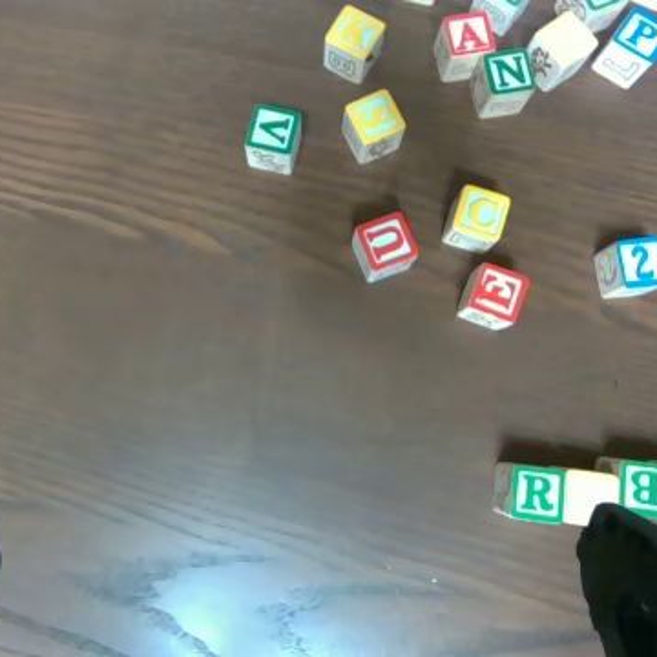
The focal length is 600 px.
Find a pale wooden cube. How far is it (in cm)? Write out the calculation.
Location: (590, 486)
Edge pixels: (563, 496), (618, 499)
Size in the image = √((618 − 563)² + (499 − 496)²) = 55 px
True size ≈ 3.1 cm
Distance = focal length × true size / size in the image = 600 × 3.1 / 55 = 33.8 cm
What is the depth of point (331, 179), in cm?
39.7
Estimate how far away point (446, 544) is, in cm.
35.8
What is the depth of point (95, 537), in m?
0.366
